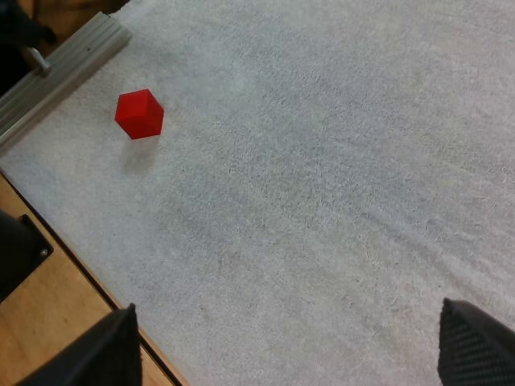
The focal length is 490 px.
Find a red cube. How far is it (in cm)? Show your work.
Pixel: (140, 112)
Edge pixels: (115, 119), (162, 109)
Size in pixels = √((162 − 115)² + (119 − 109)²) = 48 px
Actual size ≈ 5.9 cm
Distance from the camera = focal length × actual size / size in pixels = 490 × 5.9 / 48 = 60.2 cm
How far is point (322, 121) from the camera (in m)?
0.53
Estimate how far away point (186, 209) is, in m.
0.53
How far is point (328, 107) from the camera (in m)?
0.53
